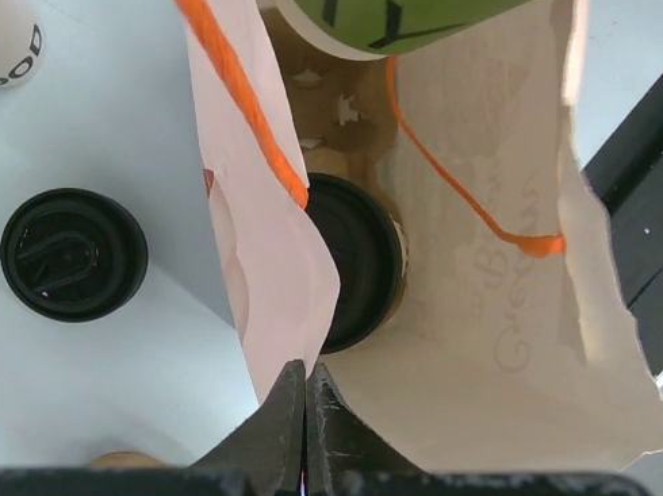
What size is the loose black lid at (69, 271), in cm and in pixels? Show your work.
Actual size ≈ 8.8 cm
Opposite edges: (60, 321), (86, 191)
Apparent size = √((86 - 60)² + (321 - 191)²) = 133 px
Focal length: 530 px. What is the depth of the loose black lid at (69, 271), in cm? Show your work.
Depth = focal length · actual size / apparent size = 530 · 8.8 / 133 = 35.1 cm
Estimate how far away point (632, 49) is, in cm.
40.8
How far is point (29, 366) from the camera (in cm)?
38.1
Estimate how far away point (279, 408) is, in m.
0.106
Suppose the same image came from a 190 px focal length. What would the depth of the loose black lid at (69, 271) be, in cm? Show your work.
Depth = focal length · actual size / apparent size = 190 · 8.8 / 133 = 12.6 cm
